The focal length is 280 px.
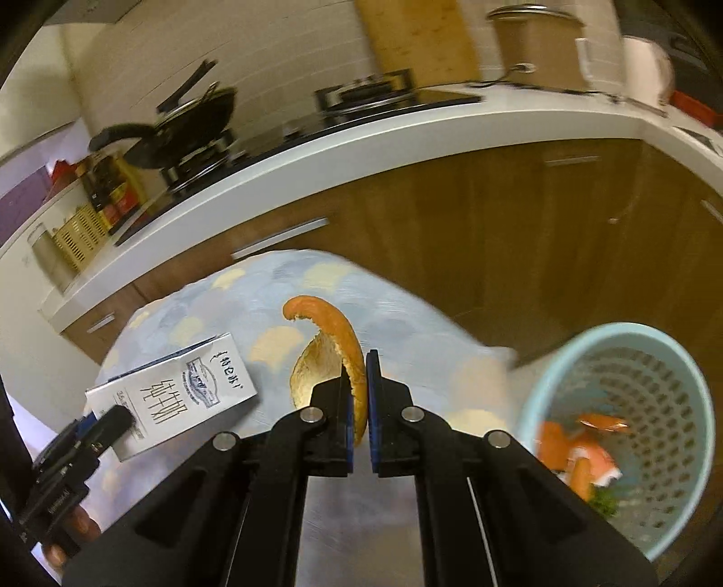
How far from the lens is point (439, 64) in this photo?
1.944 feet

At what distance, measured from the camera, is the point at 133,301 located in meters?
0.396

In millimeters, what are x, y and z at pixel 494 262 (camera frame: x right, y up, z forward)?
(247, 57, 471)

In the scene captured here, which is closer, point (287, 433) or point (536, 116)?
point (287, 433)

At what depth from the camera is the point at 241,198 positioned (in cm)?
31.3

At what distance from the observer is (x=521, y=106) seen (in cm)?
29.1

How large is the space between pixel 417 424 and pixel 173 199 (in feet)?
1.634

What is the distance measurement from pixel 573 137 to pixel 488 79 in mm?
539

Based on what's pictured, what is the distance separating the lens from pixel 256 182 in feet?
0.998

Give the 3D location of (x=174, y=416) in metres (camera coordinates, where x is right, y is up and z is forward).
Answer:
(-0.124, -0.082, 0.141)

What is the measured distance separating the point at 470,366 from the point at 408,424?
0.444ft

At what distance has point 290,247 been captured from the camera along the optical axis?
15.18 inches

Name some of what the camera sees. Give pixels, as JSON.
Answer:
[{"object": "light blue perforated waste basket", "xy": [633, 406]}, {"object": "orange peel", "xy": [329, 347]}]

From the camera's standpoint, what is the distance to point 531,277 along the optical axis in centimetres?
51.3

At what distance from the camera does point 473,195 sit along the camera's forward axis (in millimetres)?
372

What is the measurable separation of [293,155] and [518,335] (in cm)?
67.9

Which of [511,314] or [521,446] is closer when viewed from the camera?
[521,446]

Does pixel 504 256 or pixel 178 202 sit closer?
pixel 178 202
